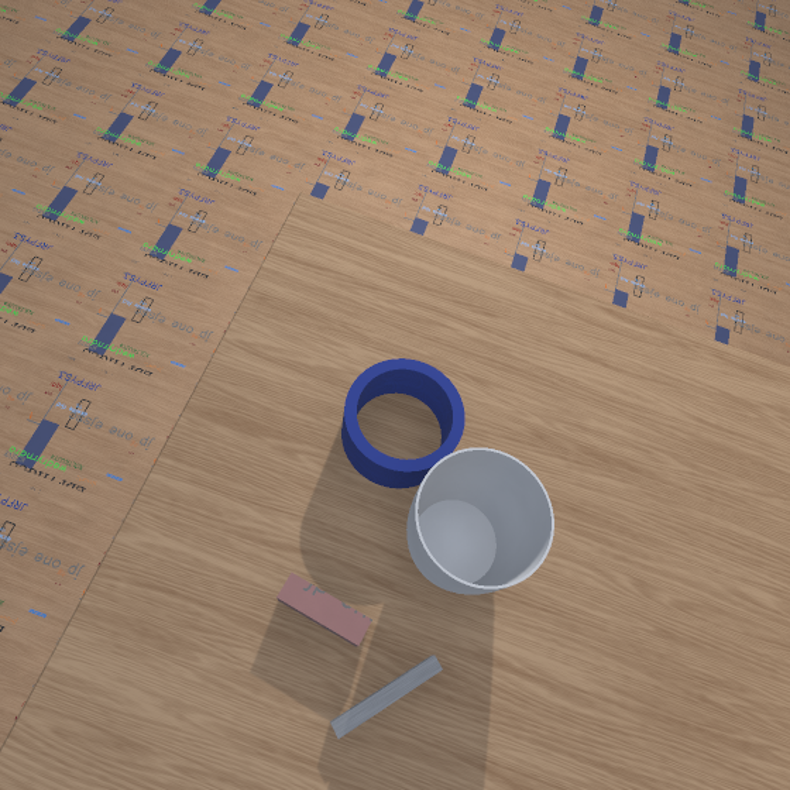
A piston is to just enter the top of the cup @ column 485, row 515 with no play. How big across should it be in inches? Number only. 3.5
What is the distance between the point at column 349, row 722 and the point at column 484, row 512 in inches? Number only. 7.1
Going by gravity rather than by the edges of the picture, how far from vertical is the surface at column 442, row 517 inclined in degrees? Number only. 90
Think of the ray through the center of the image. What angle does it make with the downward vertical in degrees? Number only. 25
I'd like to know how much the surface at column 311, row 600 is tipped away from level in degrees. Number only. 0
